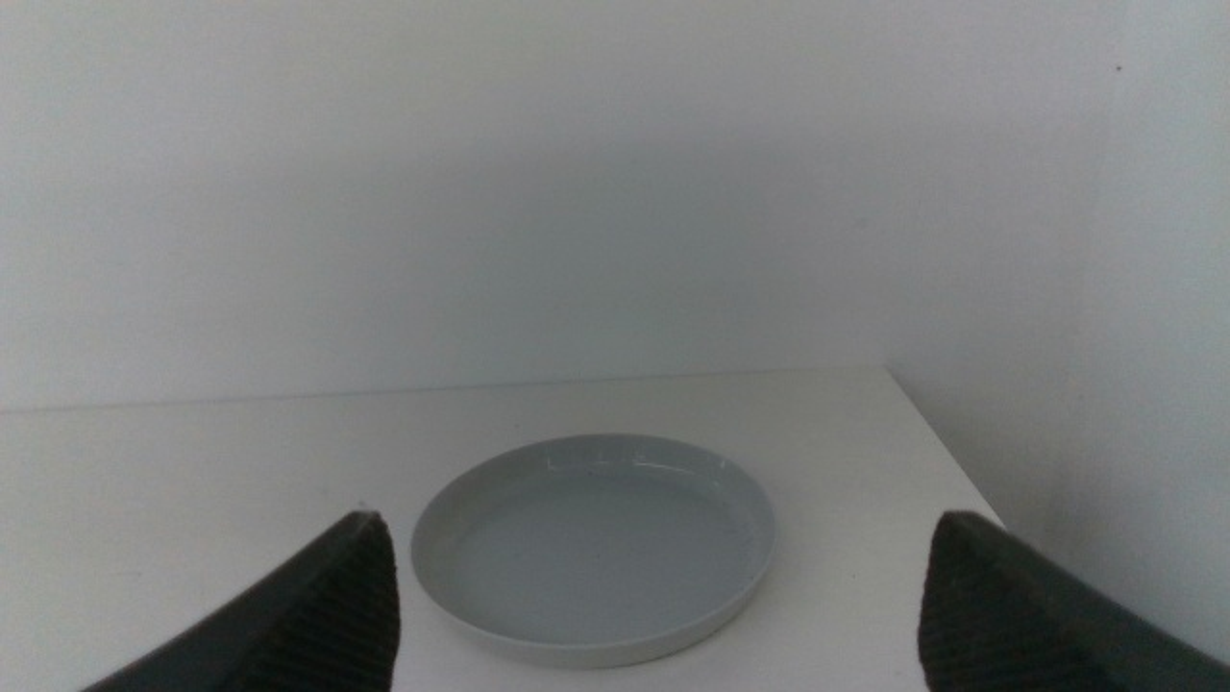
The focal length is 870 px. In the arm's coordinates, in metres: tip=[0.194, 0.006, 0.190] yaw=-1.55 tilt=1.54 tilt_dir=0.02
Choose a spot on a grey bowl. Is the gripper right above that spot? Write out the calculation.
Grey bowl: pixel (598, 548)
Going straight down, the gripper lands: below the image
Offset right in the image: about -0.018 m
Offset up in the image: about 0.283 m
Image right, in the arm's axes = (cos(yaw), sin(yaw)) = (cos(-1.55), sin(-1.55)) = (0.021, -1.000)
Image up, in the arm's axes = (-sin(yaw), cos(yaw)) = (1.000, 0.021)
Move = offset right * image right + offset up * image up = -0.018 * (0.021, -1.000) + 0.283 * (1.000, 0.021) = (0.283, 0.024) m
New position = tip + move = (0.194, 0.006) + (0.283, 0.024) = (0.477, 0.030) m
Distance to move = sqrt(0.283^2 + 0.024^2) = 0.284 m
Lined up (within 0.02 m)? 0.284 >= 0.02, so no
